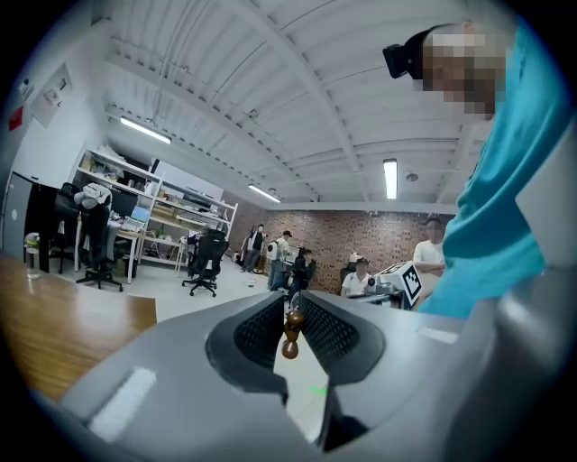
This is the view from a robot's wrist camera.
Query: From where this photo was taken, how far away is the point at (279, 287)?
Result: 2.61 m
